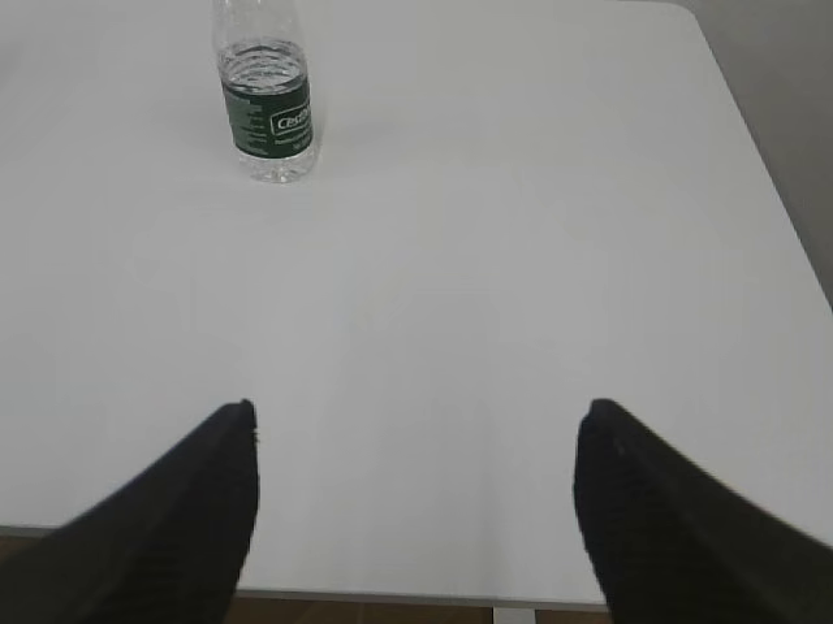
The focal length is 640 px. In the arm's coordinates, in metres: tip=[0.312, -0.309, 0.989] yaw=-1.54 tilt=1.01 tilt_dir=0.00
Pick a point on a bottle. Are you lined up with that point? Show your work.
Bottle: pixel (267, 95)
Going straight down, the gripper lands at: (382, 598)
Offset right in the image: about -0.081 m
Offset up in the image: about 0.300 m
Image right, in the arm's axes = (cos(yaw), sin(yaw)) = (cos(-1.54), sin(-1.54)) = (0.031, -1.000)
Image up, in the arm's axes = (-sin(yaw), cos(yaw)) = (1.000, 0.031)
Move = offset right * image right + offset up * image up = -0.081 * (0.031, -1.000) + 0.300 * (1.000, 0.031) = (0.297, 0.090) m
Goal = tip + move = (0.312, -0.309) + (0.297, 0.090) = (0.609, -0.219) m
Distance to move = sqrt(0.297^2 + 0.090^2) = 0.310 m
Lined up (within 0.02 m)? 0.310 >= 0.02, so no
